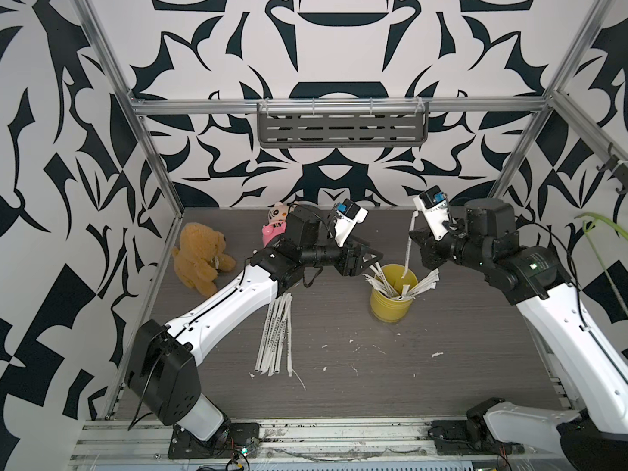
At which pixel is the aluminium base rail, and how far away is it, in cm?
(351, 439), 77.1 cm
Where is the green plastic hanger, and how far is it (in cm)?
(587, 225), 80.2 cm
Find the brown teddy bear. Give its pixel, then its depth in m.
(199, 256), 0.885 m
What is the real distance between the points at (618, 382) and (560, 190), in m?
0.68
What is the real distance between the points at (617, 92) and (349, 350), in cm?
88.6
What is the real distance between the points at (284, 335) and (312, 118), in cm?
62.6
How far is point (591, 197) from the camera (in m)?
0.81
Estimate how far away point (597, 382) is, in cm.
40.2
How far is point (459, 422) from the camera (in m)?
0.77
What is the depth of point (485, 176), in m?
1.17
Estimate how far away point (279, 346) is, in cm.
89.7
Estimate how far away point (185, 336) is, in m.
0.45
